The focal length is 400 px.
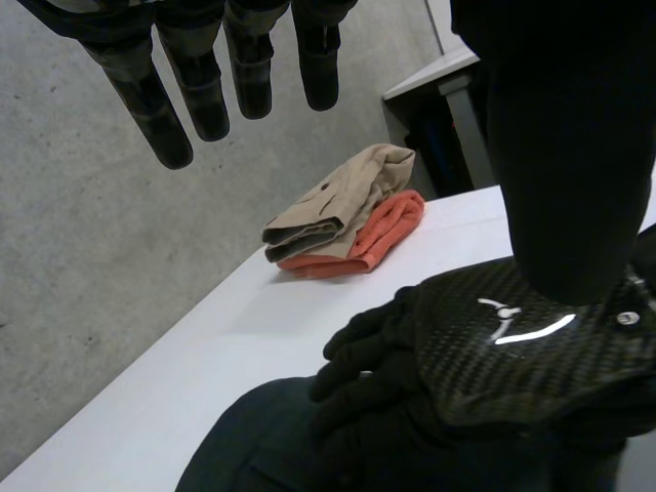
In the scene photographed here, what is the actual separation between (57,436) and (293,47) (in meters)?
1.128

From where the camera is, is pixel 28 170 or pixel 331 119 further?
pixel 331 119

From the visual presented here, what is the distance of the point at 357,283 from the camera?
0.570m

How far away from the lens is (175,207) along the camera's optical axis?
2.639ft

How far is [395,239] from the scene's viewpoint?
602 mm

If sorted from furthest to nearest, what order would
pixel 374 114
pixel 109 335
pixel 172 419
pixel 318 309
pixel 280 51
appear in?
pixel 374 114 → pixel 280 51 → pixel 109 335 → pixel 318 309 → pixel 172 419

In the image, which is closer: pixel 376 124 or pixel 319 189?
pixel 319 189

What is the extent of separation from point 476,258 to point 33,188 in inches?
25.57

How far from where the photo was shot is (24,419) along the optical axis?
55.6cm

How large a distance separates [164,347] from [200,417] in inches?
10.63

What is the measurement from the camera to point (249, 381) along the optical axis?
0.466m

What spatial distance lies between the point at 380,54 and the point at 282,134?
88.9 cm

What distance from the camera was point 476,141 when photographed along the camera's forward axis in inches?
63.49

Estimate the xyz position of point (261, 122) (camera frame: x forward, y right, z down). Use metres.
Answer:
(1.052, -0.176, -0.333)

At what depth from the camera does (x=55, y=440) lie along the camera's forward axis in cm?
55.8

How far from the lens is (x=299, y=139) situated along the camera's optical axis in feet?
3.852

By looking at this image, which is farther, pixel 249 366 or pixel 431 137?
pixel 431 137

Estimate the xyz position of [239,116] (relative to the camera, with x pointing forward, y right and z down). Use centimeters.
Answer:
(98.6, -22.0, -32.7)

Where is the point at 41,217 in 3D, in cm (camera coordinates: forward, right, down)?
(61.0, -44.0, -4.9)

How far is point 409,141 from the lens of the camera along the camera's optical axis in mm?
1850

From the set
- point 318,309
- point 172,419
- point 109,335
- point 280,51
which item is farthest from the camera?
point 280,51

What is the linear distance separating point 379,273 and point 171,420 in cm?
32.1

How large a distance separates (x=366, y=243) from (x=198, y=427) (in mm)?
314
